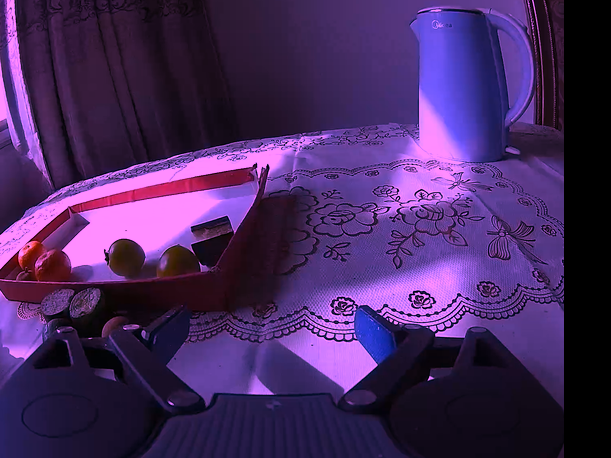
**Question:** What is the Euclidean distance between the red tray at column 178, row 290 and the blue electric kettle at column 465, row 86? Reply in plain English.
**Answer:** ~42.4 centimeters

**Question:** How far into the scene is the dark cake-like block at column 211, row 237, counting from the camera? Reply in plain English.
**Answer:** That's 23.3 centimeters.

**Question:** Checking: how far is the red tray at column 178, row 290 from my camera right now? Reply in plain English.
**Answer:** About 19.2 centimeters.

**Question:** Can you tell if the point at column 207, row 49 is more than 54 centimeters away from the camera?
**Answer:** yes

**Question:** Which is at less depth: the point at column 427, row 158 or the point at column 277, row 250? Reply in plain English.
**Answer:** Pretty sure it's the point at column 277, row 250.

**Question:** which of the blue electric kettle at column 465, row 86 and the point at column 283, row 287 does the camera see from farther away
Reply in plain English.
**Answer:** The blue electric kettle at column 465, row 86 is further away.

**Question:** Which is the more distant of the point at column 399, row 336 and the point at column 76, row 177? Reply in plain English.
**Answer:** I think the point at column 76, row 177.

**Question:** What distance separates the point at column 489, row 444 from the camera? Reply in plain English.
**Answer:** 3.4 centimeters or so.

